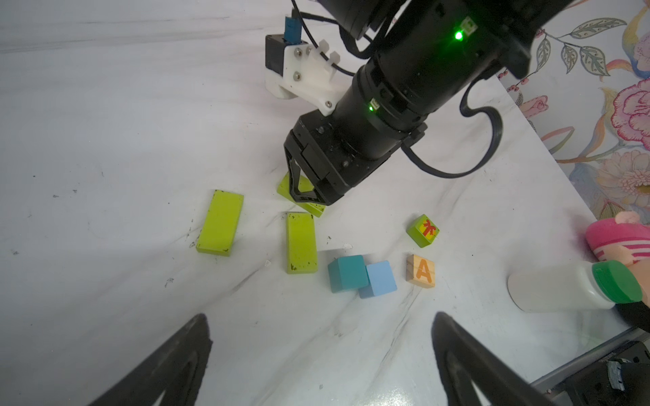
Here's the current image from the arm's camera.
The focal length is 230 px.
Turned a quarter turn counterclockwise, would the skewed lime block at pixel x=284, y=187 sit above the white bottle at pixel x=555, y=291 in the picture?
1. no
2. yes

1.

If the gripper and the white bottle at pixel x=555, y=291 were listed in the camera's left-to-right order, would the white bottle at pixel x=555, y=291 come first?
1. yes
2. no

2.

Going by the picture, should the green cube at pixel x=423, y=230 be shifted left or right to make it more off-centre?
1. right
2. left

1.

